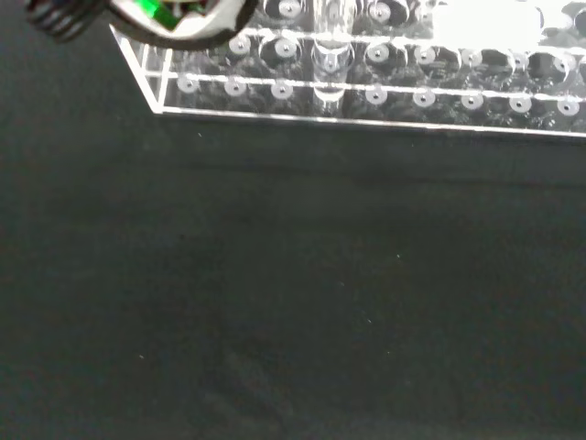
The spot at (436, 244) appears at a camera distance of 26.8 centimeters.
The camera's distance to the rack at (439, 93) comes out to 28.3 centimeters.
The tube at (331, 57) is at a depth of 25.7 centimeters.
